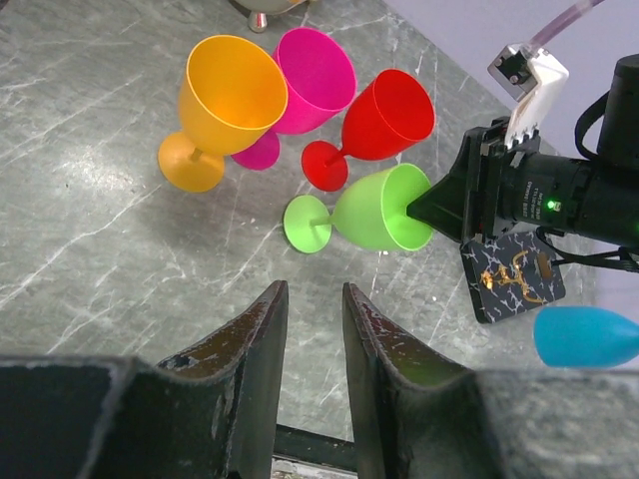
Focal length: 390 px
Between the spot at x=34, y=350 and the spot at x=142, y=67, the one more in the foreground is the spot at x=34, y=350.
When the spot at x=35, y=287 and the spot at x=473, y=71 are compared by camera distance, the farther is the spot at x=473, y=71.
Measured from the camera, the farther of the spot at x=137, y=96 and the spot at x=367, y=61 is the spot at x=367, y=61.
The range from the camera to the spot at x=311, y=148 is 53.5 cm.
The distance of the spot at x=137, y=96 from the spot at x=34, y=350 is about 27.8 cm.
